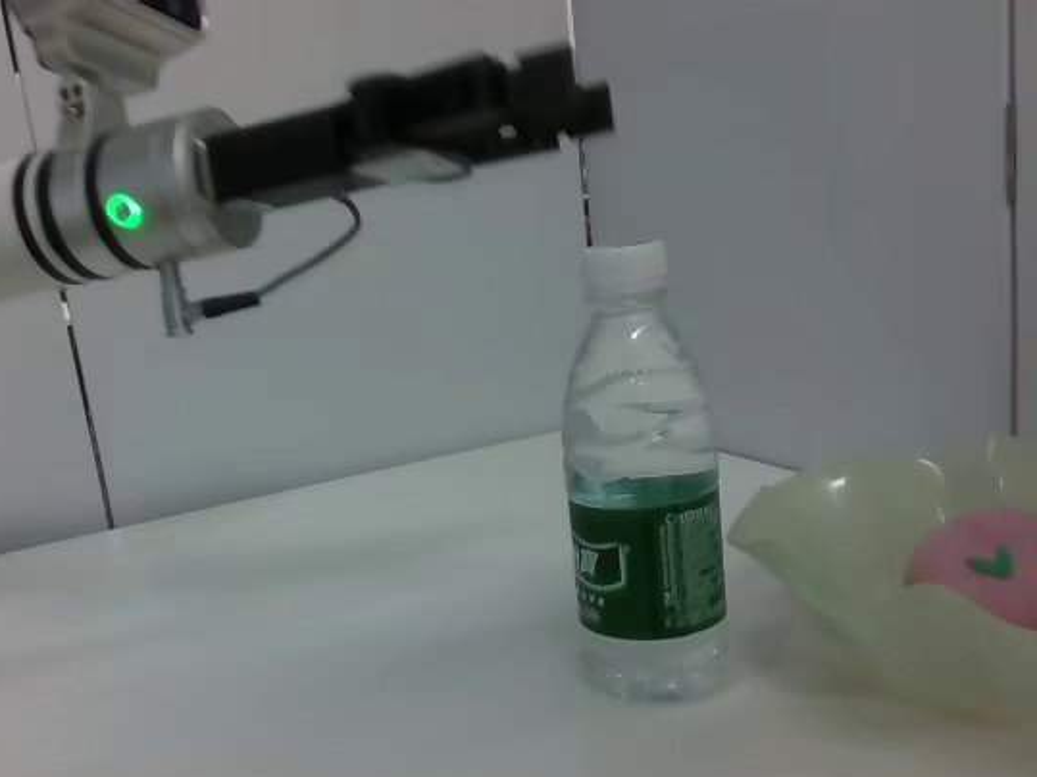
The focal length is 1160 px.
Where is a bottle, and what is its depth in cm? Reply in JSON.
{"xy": [637, 427], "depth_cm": 42.9}
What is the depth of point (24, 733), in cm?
50.2
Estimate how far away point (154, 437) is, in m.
0.822
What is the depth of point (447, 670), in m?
0.512
